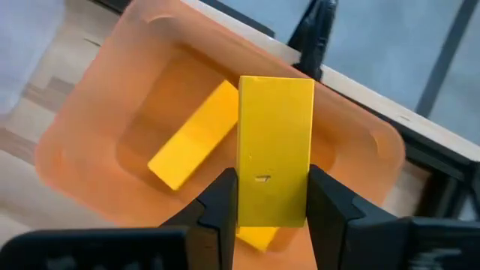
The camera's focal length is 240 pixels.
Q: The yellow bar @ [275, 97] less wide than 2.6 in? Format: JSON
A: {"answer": true}
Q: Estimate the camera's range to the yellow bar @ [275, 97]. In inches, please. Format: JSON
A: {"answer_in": 3.6}
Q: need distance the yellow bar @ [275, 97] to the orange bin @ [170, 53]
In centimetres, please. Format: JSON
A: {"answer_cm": 14.5}
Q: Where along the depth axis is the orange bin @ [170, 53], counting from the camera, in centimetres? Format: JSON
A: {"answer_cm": 20.4}
